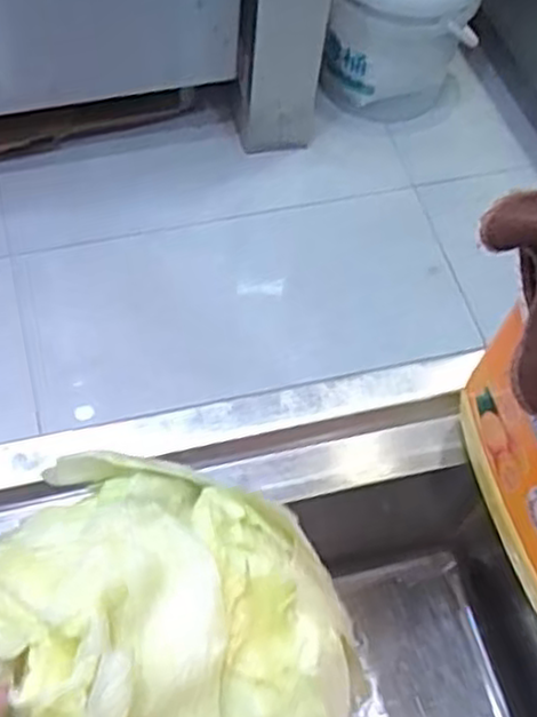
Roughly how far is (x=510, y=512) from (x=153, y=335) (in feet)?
3.617

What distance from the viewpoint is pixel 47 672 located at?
0.738ft

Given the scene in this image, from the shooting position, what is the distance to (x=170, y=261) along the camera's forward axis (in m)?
1.558

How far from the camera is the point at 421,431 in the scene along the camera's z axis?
1.763ft

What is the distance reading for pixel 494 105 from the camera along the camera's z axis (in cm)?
177.7

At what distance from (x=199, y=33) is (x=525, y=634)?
3.813 feet

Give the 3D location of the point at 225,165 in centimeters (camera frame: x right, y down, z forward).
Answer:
(-8.6, -37.7, 167.4)

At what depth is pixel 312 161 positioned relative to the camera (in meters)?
1.674

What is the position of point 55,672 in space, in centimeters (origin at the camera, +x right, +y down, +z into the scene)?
(-5.9, 8.7, 22.5)

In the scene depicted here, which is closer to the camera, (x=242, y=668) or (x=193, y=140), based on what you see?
(x=242, y=668)

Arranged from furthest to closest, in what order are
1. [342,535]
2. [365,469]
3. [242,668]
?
[342,535]
[365,469]
[242,668]

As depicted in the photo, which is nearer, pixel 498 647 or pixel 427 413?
pixel 427 413

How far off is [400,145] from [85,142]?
62.7 cm

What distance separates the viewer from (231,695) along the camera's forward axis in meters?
0.244

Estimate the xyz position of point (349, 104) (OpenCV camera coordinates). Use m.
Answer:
(0.159, -0.502, 1.714)

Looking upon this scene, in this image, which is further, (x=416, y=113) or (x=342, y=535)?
(x=416, y=113)

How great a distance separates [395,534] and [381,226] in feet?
3.345

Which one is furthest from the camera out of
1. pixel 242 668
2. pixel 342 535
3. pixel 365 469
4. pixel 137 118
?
pixel 137 118

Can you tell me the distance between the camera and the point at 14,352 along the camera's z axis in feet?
4.702

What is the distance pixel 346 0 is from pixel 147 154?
46.2cm

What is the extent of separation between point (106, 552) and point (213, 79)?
4.648 feet

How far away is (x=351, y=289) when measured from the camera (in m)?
1.542

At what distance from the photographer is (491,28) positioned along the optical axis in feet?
5.989
